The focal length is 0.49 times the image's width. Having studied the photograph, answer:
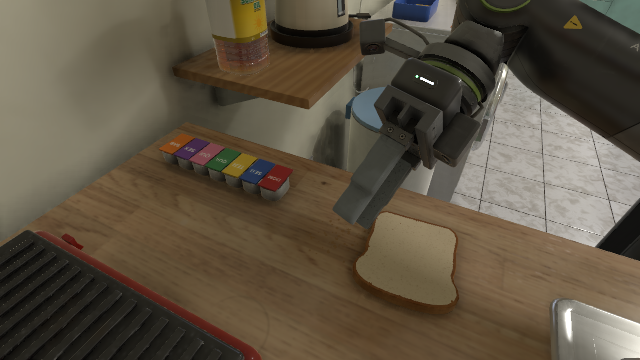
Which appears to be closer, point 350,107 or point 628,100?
point 628,100

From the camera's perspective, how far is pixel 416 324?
1.033ft

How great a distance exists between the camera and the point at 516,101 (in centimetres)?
258.8

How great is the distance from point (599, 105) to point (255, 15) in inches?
17.76

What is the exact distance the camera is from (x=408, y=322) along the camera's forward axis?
12.45 inches

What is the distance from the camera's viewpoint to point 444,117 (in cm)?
24.2

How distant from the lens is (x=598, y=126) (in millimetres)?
248

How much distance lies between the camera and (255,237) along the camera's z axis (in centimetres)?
39.5

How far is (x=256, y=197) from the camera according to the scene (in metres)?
0.447

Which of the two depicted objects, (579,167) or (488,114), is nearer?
(488,114)

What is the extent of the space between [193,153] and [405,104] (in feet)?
1.144

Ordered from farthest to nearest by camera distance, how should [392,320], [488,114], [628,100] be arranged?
[488,114], [392,320], [628,100]

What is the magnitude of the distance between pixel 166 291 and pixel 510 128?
98.76 inches

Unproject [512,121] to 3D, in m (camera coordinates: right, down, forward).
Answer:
(1.407, -0.428, 2.355)

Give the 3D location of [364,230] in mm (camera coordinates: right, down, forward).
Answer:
(56, 63, 403)

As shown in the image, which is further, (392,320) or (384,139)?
(392,320)

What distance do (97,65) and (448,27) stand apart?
1203 mm

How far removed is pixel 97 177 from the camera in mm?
515

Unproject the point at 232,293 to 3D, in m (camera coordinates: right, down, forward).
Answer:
(-0.092, 0.119, 0.339)

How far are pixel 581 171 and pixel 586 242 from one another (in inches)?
23.91

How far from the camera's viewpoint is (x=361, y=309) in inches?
12.84

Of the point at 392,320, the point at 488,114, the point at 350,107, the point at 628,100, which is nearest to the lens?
the point at 628,100

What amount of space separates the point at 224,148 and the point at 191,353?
31.2cm
